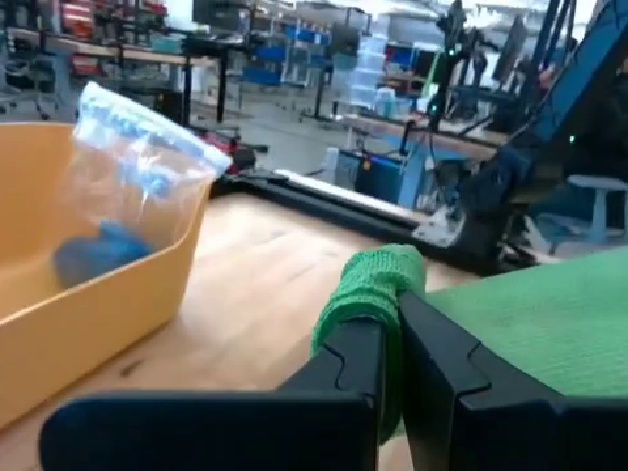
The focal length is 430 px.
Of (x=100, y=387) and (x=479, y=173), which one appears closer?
(x=100, y=387)

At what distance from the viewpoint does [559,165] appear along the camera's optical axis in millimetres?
460

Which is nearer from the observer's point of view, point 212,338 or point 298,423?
point 298,423

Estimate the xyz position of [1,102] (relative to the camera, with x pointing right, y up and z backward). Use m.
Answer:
(-2.751, 1.174, -3.920)

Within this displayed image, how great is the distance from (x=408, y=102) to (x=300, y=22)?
10.203ft

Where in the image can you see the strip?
(602,314)

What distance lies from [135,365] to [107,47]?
3.46 m

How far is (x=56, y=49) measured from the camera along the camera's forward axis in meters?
3.15

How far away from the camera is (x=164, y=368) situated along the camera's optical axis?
29.8 cm

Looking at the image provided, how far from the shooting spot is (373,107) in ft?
7.47

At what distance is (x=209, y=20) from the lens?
4090mm

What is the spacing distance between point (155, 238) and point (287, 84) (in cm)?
505.7

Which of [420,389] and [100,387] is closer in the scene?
[420,389]

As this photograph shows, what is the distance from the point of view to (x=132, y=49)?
3255 millimetres

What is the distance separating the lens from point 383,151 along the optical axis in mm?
2409

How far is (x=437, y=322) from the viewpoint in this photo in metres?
0.08

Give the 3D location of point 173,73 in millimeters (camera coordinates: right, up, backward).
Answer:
(-1170, 1352, -3631)

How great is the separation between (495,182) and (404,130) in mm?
1600
